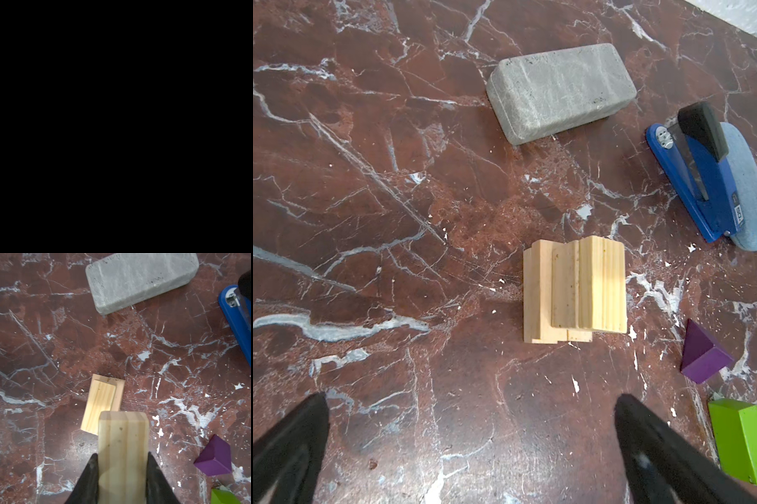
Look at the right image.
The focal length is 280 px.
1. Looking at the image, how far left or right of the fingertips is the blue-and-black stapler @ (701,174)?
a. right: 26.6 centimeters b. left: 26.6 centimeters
a. right: 26.6 centimeters
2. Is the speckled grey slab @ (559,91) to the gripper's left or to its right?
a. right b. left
a. right
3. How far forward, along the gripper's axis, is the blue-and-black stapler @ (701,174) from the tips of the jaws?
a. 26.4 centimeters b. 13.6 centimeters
a. 26.4 centimeters
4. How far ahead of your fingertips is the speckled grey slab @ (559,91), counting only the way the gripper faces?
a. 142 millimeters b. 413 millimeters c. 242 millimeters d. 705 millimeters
c. 242 millimeters
